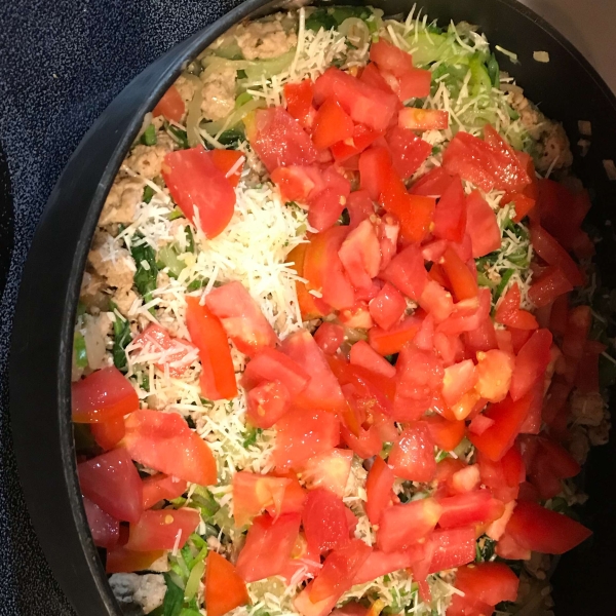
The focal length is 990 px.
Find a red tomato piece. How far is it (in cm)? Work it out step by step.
Pixel: (210, 351)
Opposite edges: (194, 297), (225, 398)
Apparent size = √((225 - 194)² + (398 - 297)²) = 106 px
Actual size ≈ 3.9 cm
Depth = focal length × actual size / apparent size = 990 × 3.9 / 106 = 36.4 cm
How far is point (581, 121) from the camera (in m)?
0.441
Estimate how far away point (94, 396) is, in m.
0.333
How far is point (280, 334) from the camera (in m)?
0.384
